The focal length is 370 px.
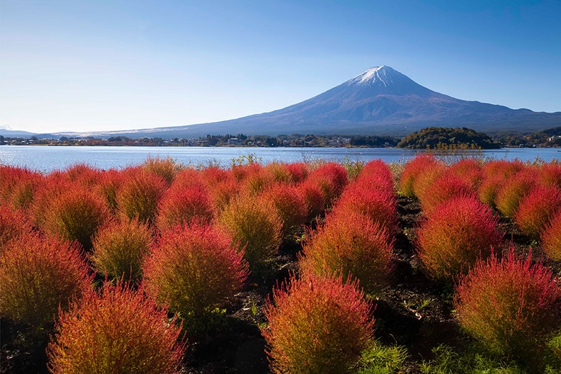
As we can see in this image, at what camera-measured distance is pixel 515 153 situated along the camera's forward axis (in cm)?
3055

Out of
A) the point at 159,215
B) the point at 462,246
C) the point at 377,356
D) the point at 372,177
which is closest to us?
the point at 377,356

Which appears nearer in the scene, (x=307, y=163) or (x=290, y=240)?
(x=290, y=240)

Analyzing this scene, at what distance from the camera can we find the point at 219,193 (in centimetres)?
772

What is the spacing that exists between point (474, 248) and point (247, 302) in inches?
111

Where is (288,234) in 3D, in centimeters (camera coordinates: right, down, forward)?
(16, 89, 686)

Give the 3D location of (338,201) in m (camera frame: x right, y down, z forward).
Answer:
(1.15, 0.28, 7.39)

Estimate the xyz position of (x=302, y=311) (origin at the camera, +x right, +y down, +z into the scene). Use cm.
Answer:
(15, 86, 255)

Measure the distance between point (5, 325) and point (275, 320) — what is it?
9.98 feet

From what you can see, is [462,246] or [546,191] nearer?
[462,246]

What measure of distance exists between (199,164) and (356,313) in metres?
13.3

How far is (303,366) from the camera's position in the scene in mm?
2584

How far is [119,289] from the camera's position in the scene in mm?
2635

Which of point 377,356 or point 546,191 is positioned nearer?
point 377,356

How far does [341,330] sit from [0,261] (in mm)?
3286

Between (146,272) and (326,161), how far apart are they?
13.3 m

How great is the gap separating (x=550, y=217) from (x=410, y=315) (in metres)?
4.01

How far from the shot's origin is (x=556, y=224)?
538 centimetres

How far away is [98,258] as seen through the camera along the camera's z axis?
4.62 metres

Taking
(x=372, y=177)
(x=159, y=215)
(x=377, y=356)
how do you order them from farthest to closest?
(x=372, y=177) > (x=159, y=215) > (x=377, y=356)

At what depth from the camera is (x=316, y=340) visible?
2.49 metres

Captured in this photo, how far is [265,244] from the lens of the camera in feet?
16.9

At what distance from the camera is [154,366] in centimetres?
238
